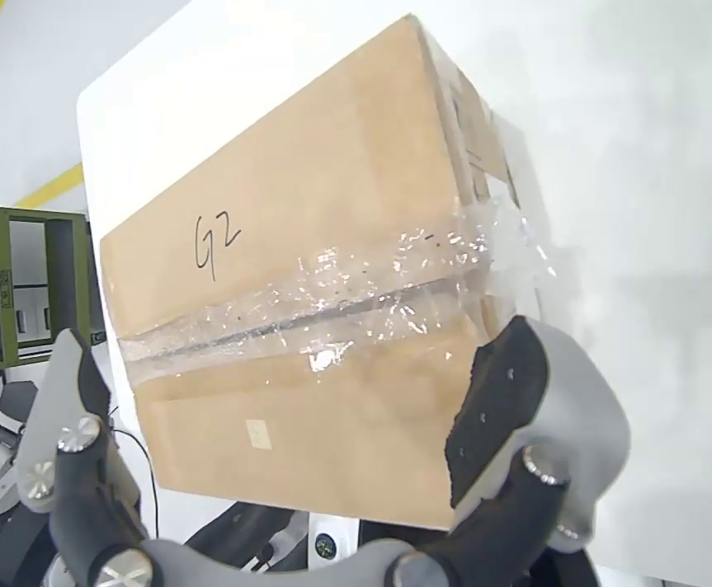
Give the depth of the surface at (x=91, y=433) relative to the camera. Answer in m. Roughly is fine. The depth is 0.07 metres.
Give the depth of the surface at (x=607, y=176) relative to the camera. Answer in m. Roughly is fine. The depth is 0.29 metres.
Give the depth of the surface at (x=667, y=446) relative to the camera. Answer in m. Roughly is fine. The depth is 0.29 metres.
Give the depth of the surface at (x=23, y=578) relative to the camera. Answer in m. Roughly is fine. The depth is 0.06 metres.
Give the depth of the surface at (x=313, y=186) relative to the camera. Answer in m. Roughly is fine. The depth is 0.21 metres.
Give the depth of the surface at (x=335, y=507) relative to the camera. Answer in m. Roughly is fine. The depth is 0.22 metres.
